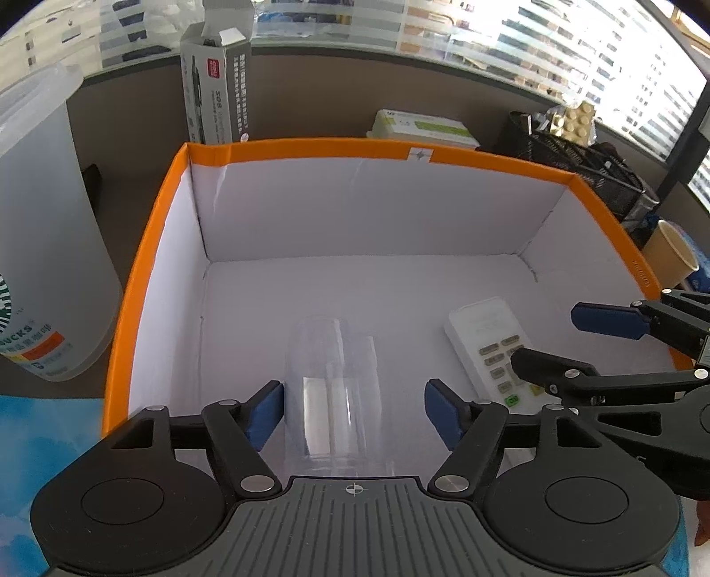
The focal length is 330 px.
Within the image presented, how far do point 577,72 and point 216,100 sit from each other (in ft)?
1.275

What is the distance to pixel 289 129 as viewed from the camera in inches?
11.73

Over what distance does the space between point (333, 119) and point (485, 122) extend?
16.7 centimetres

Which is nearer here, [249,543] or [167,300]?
[249,543]

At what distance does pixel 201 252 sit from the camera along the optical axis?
0.714 ft

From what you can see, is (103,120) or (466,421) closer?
(466,421)

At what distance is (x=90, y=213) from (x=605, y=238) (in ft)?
1.164

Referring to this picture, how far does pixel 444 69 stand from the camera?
0.853 ft

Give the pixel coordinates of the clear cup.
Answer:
[334, 381]

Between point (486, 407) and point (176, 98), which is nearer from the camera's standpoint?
point (486, 407)

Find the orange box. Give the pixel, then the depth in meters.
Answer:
[146, 248], 0.116 meters

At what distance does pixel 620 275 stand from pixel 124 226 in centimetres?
42.1

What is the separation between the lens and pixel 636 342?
169 millimetres

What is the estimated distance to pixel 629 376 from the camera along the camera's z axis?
0.328ft

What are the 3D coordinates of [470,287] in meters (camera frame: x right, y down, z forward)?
(0.093, -0.015, 0.258)

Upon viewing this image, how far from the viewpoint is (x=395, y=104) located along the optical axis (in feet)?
0.946

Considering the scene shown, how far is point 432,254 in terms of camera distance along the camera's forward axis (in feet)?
0.888

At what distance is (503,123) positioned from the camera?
308 millimetres

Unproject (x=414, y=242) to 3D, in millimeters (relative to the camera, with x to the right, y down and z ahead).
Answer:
(46, -50, 254)
